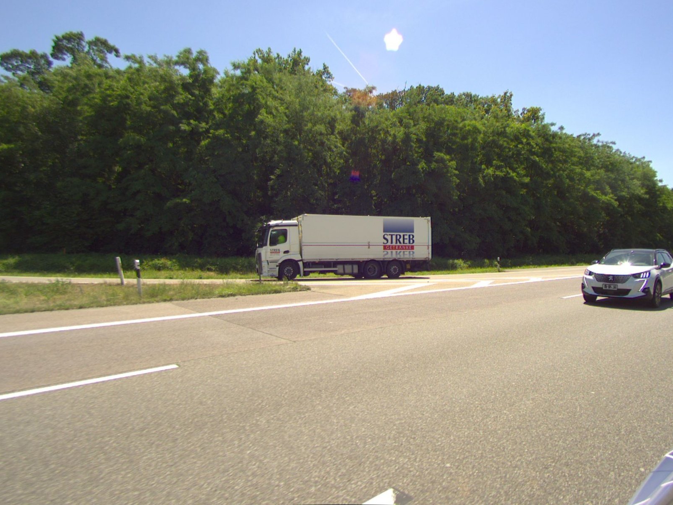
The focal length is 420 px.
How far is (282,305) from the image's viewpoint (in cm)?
1089

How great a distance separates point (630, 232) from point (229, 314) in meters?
69.5

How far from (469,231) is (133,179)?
30.3m

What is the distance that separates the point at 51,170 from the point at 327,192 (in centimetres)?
2239

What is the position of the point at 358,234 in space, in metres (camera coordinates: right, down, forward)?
(1.18, -0.92, 22.20)

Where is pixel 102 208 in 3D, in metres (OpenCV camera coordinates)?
(-18.09, -3.29, 32.63)

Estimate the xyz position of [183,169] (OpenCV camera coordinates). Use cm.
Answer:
(-1156, -600, 3165)

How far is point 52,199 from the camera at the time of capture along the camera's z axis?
104 ft

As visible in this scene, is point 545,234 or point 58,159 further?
point 545,234

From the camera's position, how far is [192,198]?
101 ft

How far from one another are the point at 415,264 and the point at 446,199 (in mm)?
15257

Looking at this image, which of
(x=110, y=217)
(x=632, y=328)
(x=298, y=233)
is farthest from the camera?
(x=110, y=217)

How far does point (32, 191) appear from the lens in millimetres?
31589

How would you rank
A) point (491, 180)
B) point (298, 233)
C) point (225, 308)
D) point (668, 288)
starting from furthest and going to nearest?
1. point (491, 180)
2. point (298, 233)
3. point (668, 288)
4. point (225, 308)

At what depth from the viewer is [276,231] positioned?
69.0 feet

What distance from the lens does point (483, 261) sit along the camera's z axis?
116 ft

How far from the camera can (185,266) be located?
27.4m

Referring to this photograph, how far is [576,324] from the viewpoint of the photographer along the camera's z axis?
26.5 feet

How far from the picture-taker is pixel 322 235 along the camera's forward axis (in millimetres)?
21564

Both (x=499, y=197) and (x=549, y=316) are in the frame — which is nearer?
(x=549, y=316)

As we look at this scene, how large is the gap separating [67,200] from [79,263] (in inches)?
271

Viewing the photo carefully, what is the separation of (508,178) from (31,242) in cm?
4215

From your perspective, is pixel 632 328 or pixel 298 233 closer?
pixel 632 328
